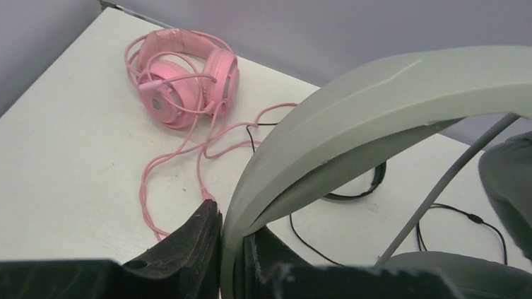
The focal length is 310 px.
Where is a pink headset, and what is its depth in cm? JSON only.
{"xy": [176, 95], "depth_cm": 43.0}
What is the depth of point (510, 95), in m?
0.067
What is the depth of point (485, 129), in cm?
53.8
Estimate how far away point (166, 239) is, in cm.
9.7
